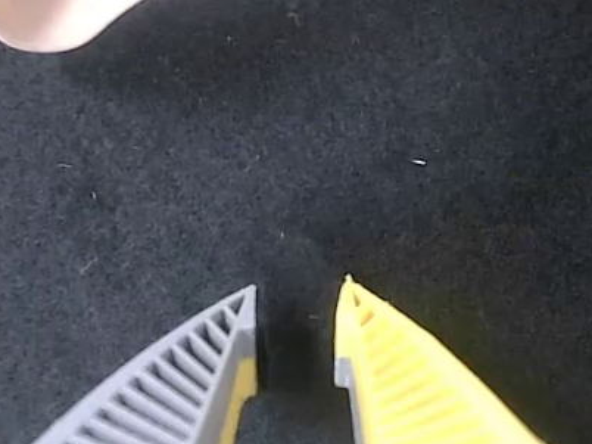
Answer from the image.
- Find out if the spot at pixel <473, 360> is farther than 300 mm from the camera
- no
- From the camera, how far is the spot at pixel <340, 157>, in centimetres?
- Looks like 15.4 cm.
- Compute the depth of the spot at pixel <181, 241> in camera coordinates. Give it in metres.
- Roughly 0.154 m from the viewpoint.
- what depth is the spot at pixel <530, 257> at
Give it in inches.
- About 5.7 in from the camera.
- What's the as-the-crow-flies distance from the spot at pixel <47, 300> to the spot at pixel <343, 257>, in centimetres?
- Roughly 6.9 cm in a straight line.
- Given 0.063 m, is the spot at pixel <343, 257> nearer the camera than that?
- no
